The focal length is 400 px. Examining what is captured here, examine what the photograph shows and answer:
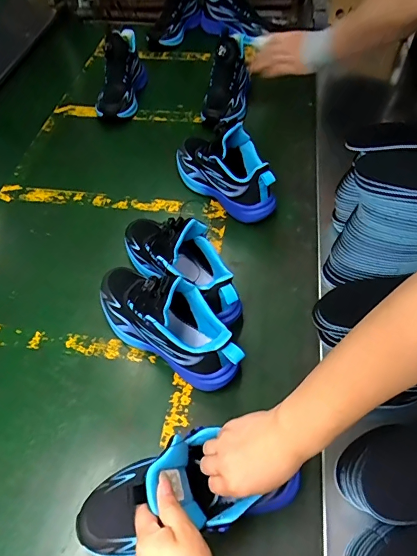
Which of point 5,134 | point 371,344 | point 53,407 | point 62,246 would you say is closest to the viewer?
point 371,344

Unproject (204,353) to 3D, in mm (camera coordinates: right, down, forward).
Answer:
(-5, 89, 473)

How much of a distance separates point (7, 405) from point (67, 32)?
1180 mm

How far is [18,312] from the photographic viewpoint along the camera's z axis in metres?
0.617

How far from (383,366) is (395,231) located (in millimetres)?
282

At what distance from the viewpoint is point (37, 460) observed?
492 mm

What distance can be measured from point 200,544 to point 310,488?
0.613 feet

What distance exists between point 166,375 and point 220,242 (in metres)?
0.246

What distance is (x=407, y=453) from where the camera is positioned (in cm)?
43.1

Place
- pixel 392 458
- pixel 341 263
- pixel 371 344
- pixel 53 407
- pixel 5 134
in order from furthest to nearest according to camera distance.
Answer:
pixel 5 134
pixel 341 263
pixel 53 407
pixel 392 458
pixel 371 344

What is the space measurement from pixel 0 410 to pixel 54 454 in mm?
102

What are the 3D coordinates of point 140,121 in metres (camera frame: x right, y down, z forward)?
(-0.153, -0.351, 0.902)

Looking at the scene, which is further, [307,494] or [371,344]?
[307,494]

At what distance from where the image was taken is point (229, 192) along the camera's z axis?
2.246 feet

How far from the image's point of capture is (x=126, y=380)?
1.809 feet

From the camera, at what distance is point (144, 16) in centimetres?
119.5

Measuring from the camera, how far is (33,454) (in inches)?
19.55

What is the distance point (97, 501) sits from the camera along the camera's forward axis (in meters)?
0.422

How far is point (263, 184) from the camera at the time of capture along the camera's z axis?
637mm

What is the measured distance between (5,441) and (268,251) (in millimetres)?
473

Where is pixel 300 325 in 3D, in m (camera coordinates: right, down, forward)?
(0.135, 0.070, 0.589)

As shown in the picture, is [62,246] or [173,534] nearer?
[173,534]

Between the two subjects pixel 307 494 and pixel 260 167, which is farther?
pixel 260 167
